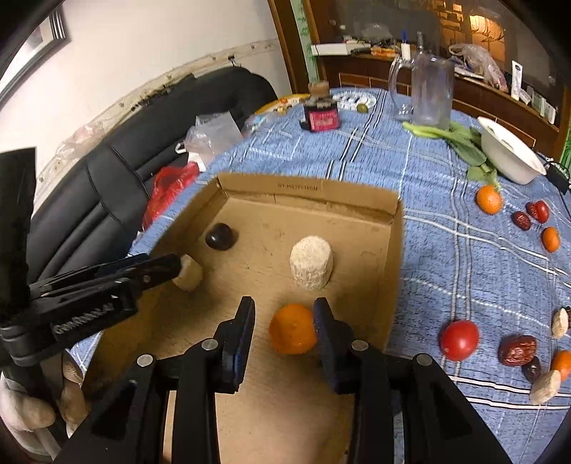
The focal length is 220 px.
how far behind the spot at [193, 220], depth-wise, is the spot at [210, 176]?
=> about 0.070m
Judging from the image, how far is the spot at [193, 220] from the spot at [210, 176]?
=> about 0.102m
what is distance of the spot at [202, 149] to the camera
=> about 0.610m
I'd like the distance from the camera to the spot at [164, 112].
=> about 0.770m
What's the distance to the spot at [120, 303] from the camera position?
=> about 0.079m
